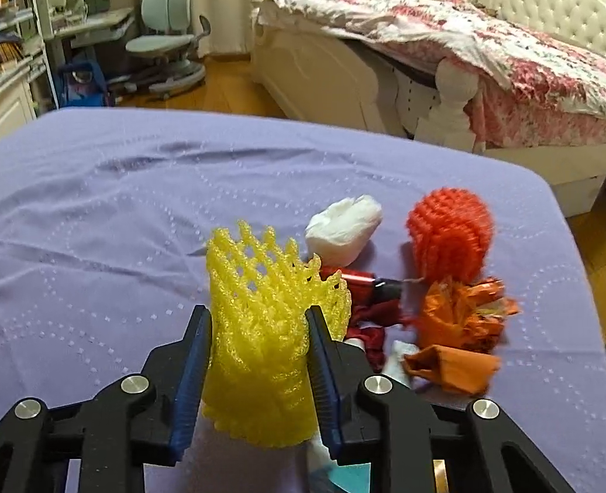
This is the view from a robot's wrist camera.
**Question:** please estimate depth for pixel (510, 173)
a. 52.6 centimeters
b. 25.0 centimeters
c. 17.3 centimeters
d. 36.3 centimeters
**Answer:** d

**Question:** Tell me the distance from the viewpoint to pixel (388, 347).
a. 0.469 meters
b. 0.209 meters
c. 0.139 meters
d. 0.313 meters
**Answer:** b

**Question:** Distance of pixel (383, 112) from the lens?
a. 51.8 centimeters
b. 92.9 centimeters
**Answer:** b

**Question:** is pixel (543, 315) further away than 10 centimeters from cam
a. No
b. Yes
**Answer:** b

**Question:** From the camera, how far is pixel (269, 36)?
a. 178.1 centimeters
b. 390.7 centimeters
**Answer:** a

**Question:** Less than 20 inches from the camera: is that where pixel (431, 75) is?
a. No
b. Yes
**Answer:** a

